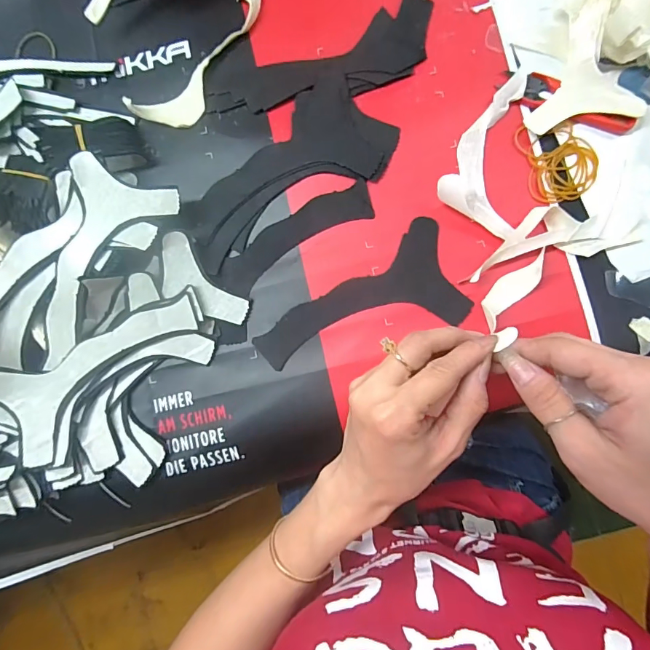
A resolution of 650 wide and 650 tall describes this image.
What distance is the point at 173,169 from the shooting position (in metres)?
0.38

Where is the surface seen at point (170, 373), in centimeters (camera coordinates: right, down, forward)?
(-13.9, 4.3, 38.6)

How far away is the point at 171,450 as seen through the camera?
0.38 m

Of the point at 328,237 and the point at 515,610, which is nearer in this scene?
the point at 515,610

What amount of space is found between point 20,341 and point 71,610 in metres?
1.11

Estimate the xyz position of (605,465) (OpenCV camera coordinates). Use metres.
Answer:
(0.136, 0.068, 0.195)

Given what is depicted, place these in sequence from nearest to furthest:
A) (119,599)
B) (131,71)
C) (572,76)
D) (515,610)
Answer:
(515,610) < (572,76) < (131,71) < (119,599)

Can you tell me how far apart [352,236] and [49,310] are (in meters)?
0.27

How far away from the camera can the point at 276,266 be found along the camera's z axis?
37.4cm

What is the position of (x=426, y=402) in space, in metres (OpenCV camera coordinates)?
(0.055, 0.041, 0.220)

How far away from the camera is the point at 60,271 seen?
1.146ft

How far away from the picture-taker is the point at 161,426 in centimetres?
38.1

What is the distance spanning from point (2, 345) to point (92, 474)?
13.6 cm

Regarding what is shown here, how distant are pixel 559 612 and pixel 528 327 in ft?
0.64

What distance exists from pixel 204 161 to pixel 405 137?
18.5 centimetres

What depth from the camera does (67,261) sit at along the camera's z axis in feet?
1.14

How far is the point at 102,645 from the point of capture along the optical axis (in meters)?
1.13

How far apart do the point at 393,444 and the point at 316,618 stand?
107 mm

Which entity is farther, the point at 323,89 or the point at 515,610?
the point at 323,89

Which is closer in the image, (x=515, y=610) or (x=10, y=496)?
(x=515, y=610)

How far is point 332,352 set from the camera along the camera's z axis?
0.36 meters

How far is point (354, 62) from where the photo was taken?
362mm

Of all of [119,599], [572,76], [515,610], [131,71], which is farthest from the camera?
[119,599]
